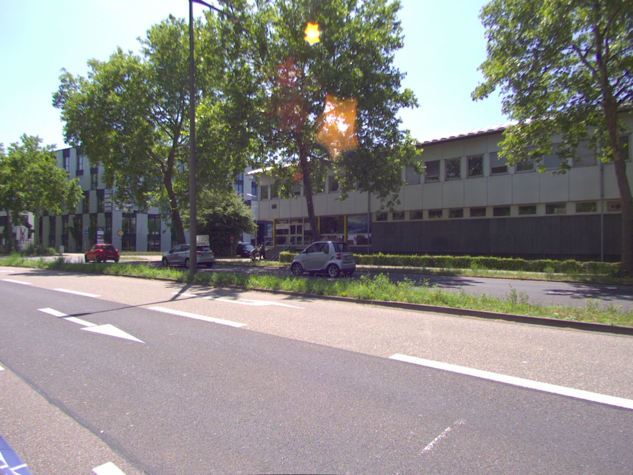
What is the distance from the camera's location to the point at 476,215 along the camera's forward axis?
30288 mm

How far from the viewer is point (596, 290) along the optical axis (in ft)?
39.2

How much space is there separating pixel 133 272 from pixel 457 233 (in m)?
21.0

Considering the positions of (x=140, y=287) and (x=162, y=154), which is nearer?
(x=140, y=287)

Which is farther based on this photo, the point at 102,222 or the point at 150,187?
the point at 102,222

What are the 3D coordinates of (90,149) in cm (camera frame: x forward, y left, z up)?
(2623, 1538, 581)

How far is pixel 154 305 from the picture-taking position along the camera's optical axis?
9.46 meters

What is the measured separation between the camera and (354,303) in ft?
31.9

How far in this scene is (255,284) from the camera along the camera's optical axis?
12.3 metres

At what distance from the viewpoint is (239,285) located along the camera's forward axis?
1282cm

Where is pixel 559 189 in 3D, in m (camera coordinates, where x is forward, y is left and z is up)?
(23.84, -14.27, 2.73)

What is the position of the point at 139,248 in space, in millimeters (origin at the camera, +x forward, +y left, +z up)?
(64240, 29427, -1826)

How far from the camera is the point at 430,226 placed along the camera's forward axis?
1158 inches

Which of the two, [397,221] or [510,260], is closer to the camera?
[510,260]

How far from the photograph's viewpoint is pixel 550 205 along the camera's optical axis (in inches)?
1022

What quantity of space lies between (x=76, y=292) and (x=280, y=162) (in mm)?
16540

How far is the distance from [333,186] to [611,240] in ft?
69.4

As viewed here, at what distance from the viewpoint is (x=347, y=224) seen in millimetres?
34548

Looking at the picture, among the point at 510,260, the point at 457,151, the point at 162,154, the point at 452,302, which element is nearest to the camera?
the point at 452,302

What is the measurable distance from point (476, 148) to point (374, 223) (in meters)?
9.39

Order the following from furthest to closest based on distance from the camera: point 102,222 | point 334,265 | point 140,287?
point 102,222, point 334,265, point 140,287

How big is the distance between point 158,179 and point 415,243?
23.1m

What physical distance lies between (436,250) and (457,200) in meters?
3.85
